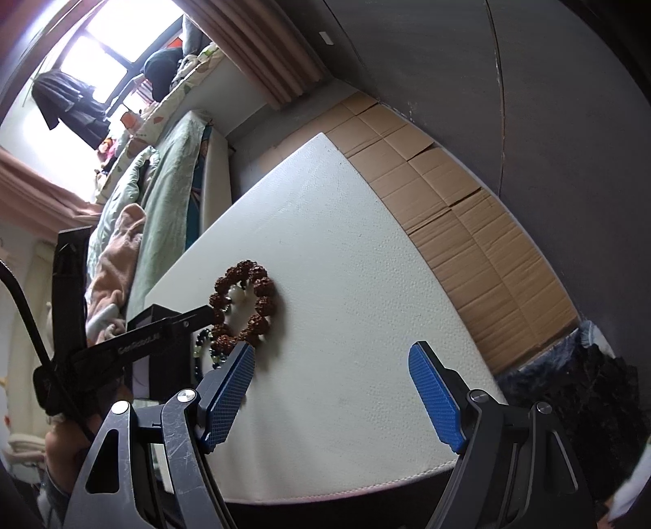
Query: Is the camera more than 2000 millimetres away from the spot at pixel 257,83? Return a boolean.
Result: false
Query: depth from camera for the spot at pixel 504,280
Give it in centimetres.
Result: 49.9 centimetres
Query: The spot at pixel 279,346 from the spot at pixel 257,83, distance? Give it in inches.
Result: 61.2 inches
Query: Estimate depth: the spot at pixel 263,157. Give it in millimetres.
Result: 1231 millimetres
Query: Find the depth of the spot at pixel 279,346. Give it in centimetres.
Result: 20.7 centimetres
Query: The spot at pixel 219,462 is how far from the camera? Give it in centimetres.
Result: 19.2 centimetres
